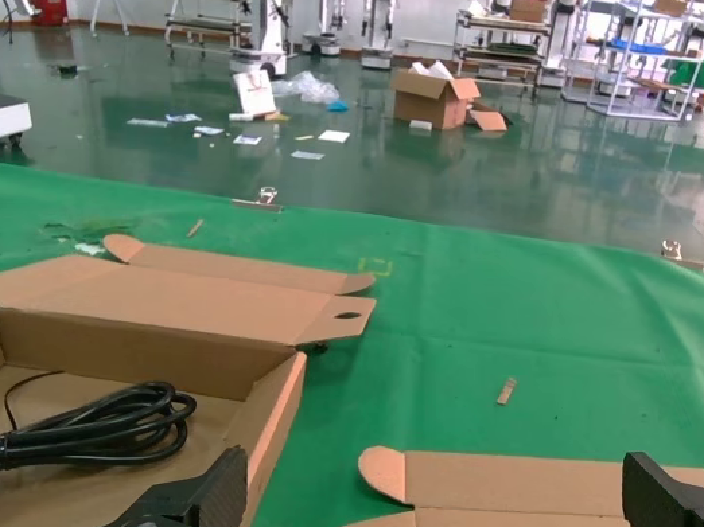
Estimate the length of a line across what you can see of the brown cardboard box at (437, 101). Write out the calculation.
Physical span ≈ 56.9 cm
Endpoints: (396, 96), (467, 106)
Apparent span = √((467 − 396)² + (106 − 96)²) = 72 px
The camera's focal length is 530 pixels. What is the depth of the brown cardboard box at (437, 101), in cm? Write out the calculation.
Distance = focal length × physical span / apparent span = 530 × 56.9 / 72 = 418.8 cm
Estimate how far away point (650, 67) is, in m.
5.305
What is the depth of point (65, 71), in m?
4.541
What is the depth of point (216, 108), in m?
4.029
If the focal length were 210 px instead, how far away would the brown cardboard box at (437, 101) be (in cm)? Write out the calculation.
Distance = focal length × physical span / apparent span = 210 × 56.9 / 72 = 166.0 cm
